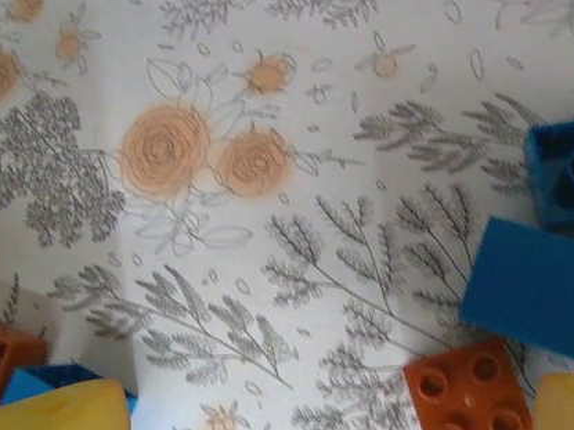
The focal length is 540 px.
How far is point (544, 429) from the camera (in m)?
0.092
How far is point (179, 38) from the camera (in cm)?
24.0
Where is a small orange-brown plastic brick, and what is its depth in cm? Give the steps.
Position in the image: (466, 396)
Opposite edges: (419, 418), (519, 387)
Apparent size = sqrt((519 - 419)^2 + (418 - 387)^2) = 105 px
Physical size ≈ 3.1 cm
Depth = focal length * physical size / apparent size = 540 * 3.1 / 105 = 15.9 cm
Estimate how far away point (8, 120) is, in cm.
25.1
